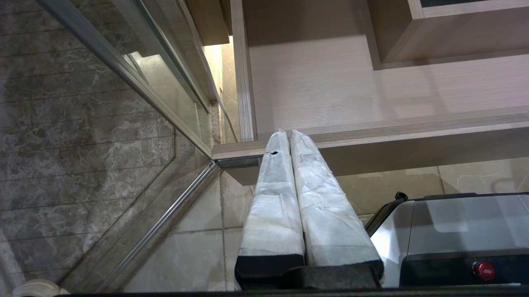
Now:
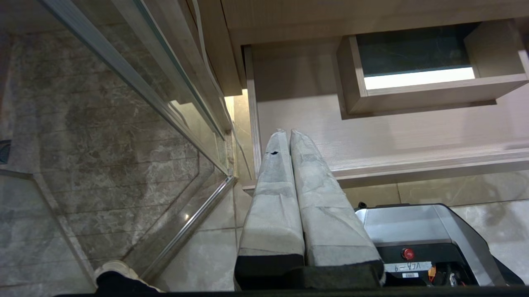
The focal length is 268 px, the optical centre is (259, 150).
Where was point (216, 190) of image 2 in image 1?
[196, 178]
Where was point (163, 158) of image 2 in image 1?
[129, 137]
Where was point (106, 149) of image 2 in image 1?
[56, 126]
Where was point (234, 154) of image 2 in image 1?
[222, 130]
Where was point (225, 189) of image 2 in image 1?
[209, 176]
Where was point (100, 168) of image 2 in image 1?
[46, 151]
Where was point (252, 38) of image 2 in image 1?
out of view
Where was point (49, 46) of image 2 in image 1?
out of view
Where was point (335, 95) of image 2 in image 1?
[363, 37]
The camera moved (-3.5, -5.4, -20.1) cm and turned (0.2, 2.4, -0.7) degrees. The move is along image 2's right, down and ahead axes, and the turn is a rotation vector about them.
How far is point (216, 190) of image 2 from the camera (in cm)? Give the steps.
Same point in image 1: (196, 178)
Lens distortion: small
With the camera's turn undone = (196, 178) rotated by (-0.2, -2.4, 0.7) degrees = (184, 178)
Parallax in x = 184 − 216 = -32 px
Pixels from centre = 184 − 259 = -75 px
Depth = (focal length × move right − pixels from centre × move ahead) ÷ parallax = (268 × (-3.5) − (-75) × (-20.1)) ÷ (-32) = (-938 − 1507.5) ÷ (-32) = -2445.5 ÷ (-32) = 76.4 cm
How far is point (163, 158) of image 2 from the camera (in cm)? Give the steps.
Same point in image 1: (129, 137)
Lens distortion: small
With the camera's turn undone = (129, 137) rotated by (-0.2, -2.4, 0.7) degrees = (115, 136)
Parallax in x = 115 − 163 = -48 px
Pixels from centre = 115 − 259 = -144 px
Depth = (focal length × move right − pixels from centre × move ahead) ÷ parallax = (268 × (-3.5) − (-144) × (-20.1)) ÷ (-48) = (-938 − 2894.4) ÷ (-48) = -3832.4 ÷ (-48) = 79.8 cm
